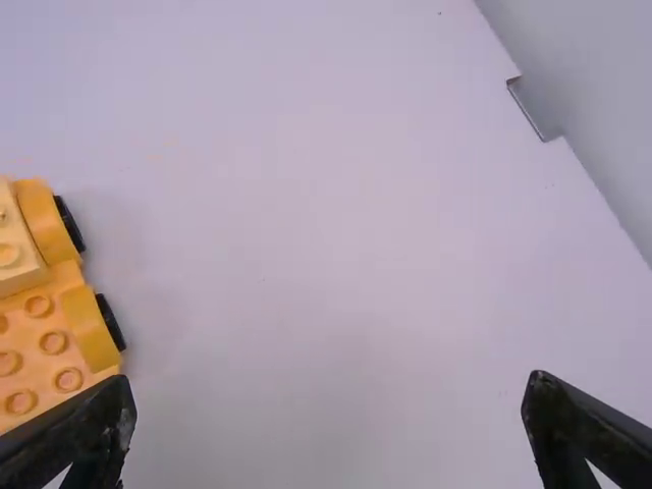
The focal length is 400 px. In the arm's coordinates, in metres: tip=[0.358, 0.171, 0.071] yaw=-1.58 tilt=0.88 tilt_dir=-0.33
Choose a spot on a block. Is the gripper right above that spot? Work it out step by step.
Block: at (23, 270)
Where the gripper would land: (248, 401)
Error right in the picture ~ -0.091 m
Error up in the picture ~ 0.044 m
Picture right, in the arm's axes = (cos(yaw), sin(yaw)) = (cos(-1.58), sin(-1.58)) = (-0.009, -1.000)
Picture up, in the arm's axes = (-sin(yaw), cos(yaw)) = (1.000, -0.009)
Move = error right * picture right + error up * picture up = -0.091 * (-0.009, -1.000) + 0.044 * (1.000, -0.009) = (0.045, 0.091) m
Goal = tip + move = (0.358, 0.171) + (0.045, 0.091) = (0.403, 0.262) m
Distance to move = sqrt(0.045**2 + 0.091**2) = 0.102 m
Lined up (within 0.02 m)? 0.102 >= 0.02, so no
